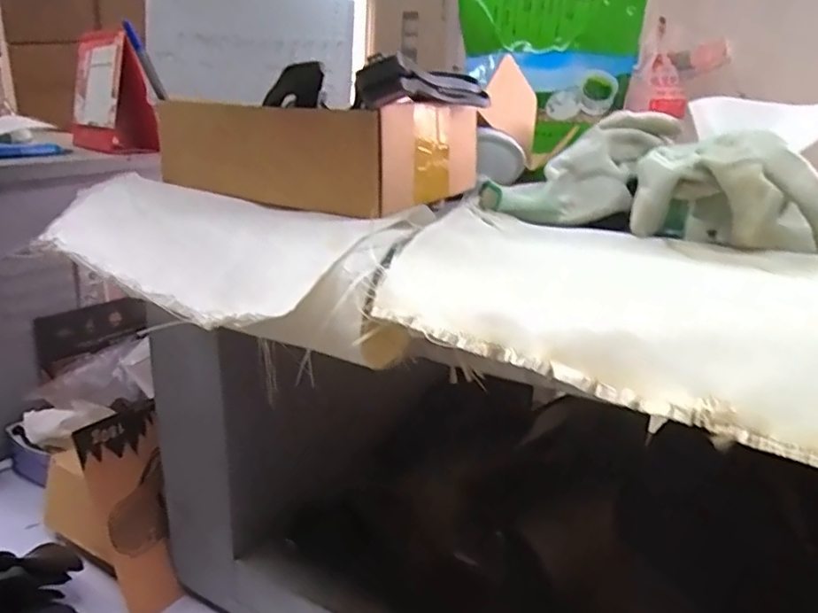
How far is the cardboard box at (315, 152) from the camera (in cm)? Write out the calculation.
Opposite edges: (160, 160), (476, 162)
Physical size ≈ 28.3 cm
Size in pixels = √((476 - 160)² + (162 - 160)²) = 316 px
Focal length ≈ 600 px
Depth = focal length · physical size / size in pixels = 600 · 28.3 / 316 = 53.7 cm
